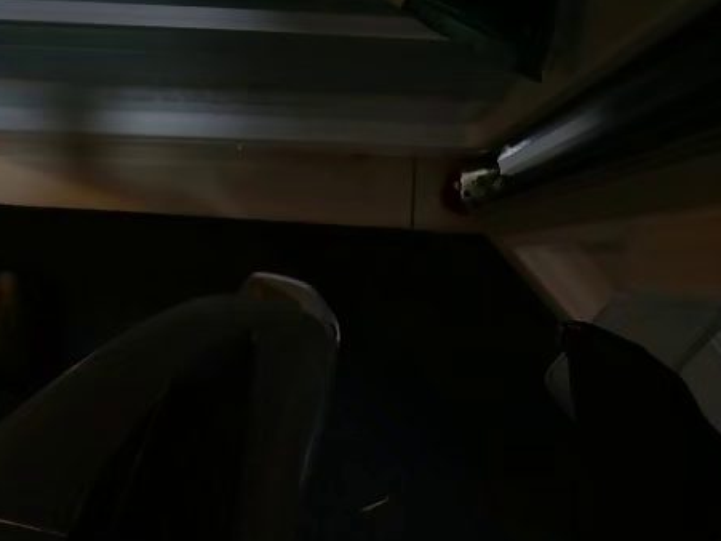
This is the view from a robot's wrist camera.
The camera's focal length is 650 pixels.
**Question:** I want to know how far the surface at (400, 210) is from the camera. Use meters. A rough figure will do. Number only.
**Answer:** 0.68

**Question:** Give the depth of the surface at (555, 111) relative to the camera. Use meters. A rough figure will do. Number only.
**Answer:** 0.35

**Question:** does the camera sit more than 0.17 m from the surface at (494, 52)
**Answer:** yes

**Question:** What's nearer the camera in this picture, the surface at (195, 12) or the surface at (617, 32)?
**Answer:** surface at (617, 32)

